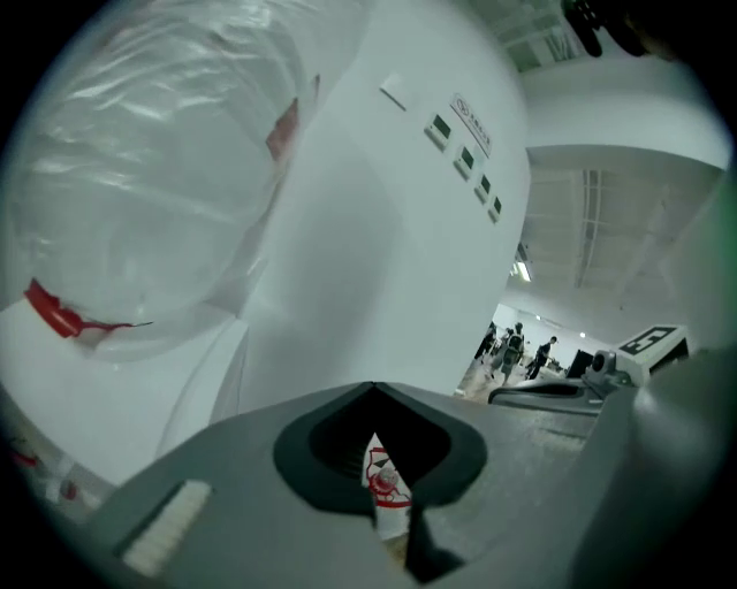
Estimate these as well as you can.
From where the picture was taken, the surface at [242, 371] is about 29.3 centimetres away.
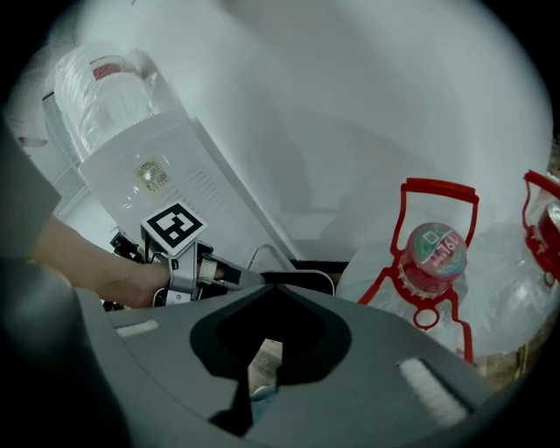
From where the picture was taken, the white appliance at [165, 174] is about 22.1 centimetres away.
